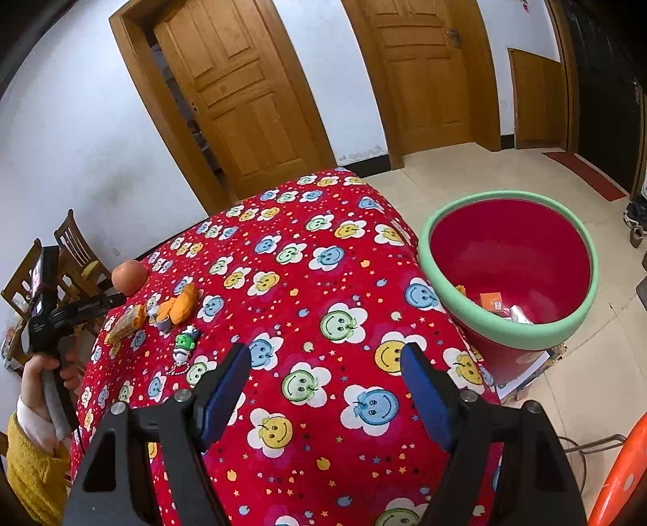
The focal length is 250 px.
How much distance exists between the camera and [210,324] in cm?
25.0

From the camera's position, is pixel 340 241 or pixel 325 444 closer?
pixel 325 444

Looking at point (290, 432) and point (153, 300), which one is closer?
point (290, 432)

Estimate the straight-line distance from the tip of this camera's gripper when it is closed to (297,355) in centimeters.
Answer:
7.1

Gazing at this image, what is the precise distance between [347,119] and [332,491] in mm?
1604

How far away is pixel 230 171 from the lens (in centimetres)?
174.8

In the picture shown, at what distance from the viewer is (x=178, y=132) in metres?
1.207

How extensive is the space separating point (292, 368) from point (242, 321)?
3.22 inches

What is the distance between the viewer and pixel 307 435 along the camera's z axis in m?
0.145

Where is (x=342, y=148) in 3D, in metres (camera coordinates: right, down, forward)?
(0.116, -0.840, 1.411)

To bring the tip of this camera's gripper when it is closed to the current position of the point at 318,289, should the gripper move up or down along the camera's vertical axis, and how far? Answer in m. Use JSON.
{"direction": "up", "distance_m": 0.029}

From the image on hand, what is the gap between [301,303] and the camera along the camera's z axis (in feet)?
0.746

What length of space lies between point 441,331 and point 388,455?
3.79 inches

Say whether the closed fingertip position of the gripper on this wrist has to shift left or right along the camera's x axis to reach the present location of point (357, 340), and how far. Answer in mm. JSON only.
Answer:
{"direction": "right", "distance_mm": 24}

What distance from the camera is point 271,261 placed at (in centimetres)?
28.7

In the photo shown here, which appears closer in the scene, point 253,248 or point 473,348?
point 473,348

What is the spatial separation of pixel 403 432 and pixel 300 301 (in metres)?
0.145

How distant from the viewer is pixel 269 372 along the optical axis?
188 millimetres

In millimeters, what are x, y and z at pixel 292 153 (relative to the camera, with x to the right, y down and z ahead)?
(-225, -916, 1607)

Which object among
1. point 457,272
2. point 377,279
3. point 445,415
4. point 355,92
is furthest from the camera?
point 355,92

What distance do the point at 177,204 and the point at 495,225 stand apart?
1870 millimetres

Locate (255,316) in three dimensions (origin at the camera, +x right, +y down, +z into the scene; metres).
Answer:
(-0.067, 0.034, 0.235)

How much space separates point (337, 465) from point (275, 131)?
5.975 ft

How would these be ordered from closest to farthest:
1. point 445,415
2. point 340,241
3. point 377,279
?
point 445,415
point 377,279
point 340,241

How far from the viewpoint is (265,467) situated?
5.29 inches

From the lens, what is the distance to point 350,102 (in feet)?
3.899

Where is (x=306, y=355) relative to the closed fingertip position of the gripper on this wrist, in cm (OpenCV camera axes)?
(-1.5, 2.2, 6.1)
